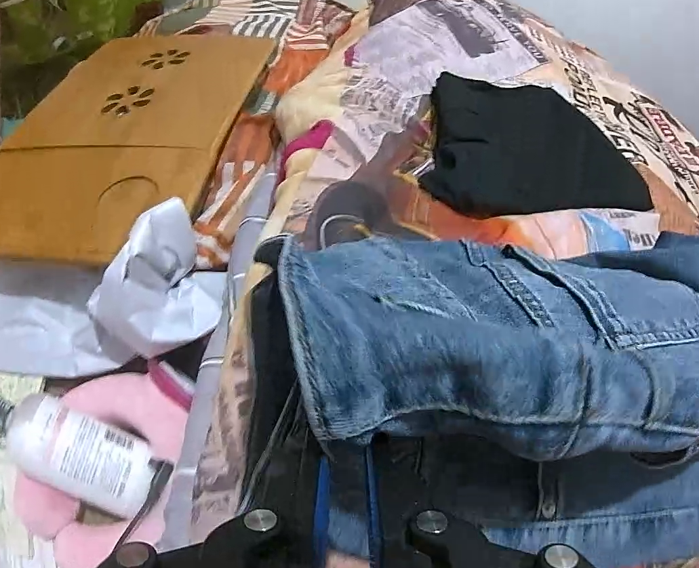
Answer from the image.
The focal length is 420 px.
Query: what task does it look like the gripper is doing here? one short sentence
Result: It looks like it's handling or folding clothes on a bed.
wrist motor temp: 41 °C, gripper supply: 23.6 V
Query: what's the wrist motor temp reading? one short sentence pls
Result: The wrist motor temperature is 41 °C.
Query: Is the distance from the camera to the surface at (574, 114) smaller than the distance from the camera to the surface at (588, 240)? Write 1 for yes and 0 for no.
Result: 0
Query: Judging by depth only, is the white plastic bottle near (84, 449) nearer to the viewer than the surface at (578, 415)? Write 1 for yes and 0 for no.
Result: 0
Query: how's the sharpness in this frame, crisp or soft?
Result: Somewhat soft and slightly blurry
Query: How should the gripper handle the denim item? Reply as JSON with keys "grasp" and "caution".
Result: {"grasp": "pinch a folded edge of the fabric", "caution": "lift slowly so it doesn't unfold or snag"}
